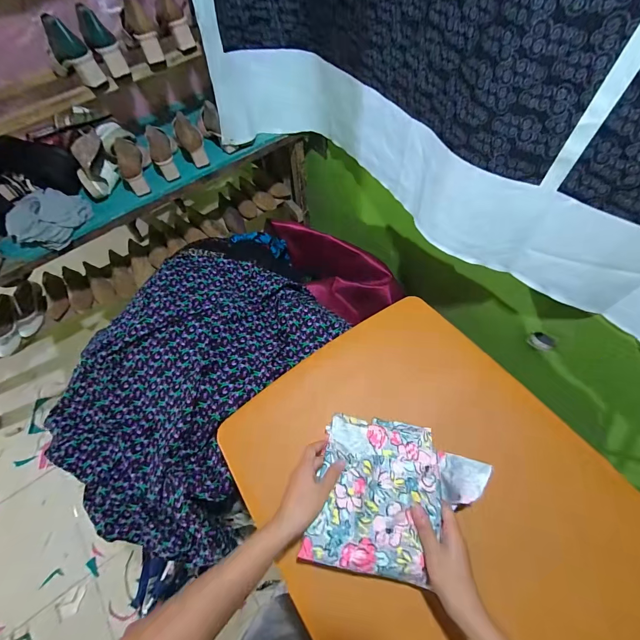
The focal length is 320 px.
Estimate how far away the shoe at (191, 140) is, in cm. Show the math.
Edge pixels: (173, 119), (209, 164)
Real size across the line of sight ≈ 18.1 cm
Apparent size = √((209 − 173)² + (164 − 119)²) = 58 px
Distance = focal length × real size ÷ apparent size = 320 × 18.1 ÷ 58 = 99.9 cm
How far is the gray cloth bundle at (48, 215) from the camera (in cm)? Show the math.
Edge pixels: (4, 218), (91, 218)
Real size across the line of sight ≈ 24.5 cm
Apparent size = 91 − 4 = 87 px
Distance = focal length × real size ÷ apparent size = 320 × 24.5 ÷ 87 = 90.1 cm
